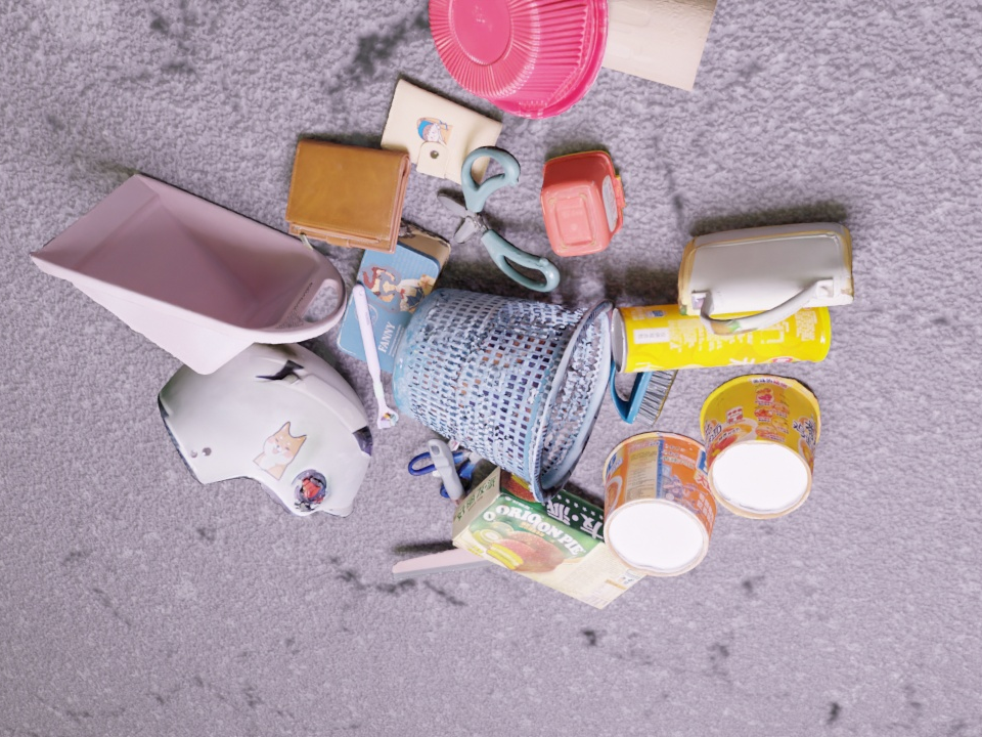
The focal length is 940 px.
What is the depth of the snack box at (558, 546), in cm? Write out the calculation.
Opposite edges: (461, 501), (642, 578)
Physical size ≈ 24.9 cm
Apparent size = √((642 − 461)² + (578 − 501)²) = 197 px
Depth = focal length × physical size / apparent size = 940 × 24.9 / 197 = 118.8 cm
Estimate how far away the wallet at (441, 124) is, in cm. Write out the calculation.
Opposite edges: (392, 97), (496, 143)
Physical size ≈ 11.8 cm
Apparent size = √((496 − 392)² + (143 − 97)²) = 114 px
Depth = focal length × physical size / apparent size = 940 × 11.8 / 114 = 97.3 cm
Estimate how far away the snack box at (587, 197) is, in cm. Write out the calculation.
Opposite edges: (582, 151), (582, 255)
Physical size ≈ 10.5 cm
Apparent size = 255 − 151 = 104 px
Depth = focal length × physical size / apparent size = 940 × 10.5 / 104 = 94.9 cm
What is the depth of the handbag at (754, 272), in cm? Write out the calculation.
Opposite edges: (678, 288), (852, 267)
Physical size ≈ 16.8 cm
Apparent size = √((852 − 678)² + (288 − 267)²) = 175 px
Depth = focal length × physical size / apparent size = 940 × 16.8 / 175 = 90.2 cm
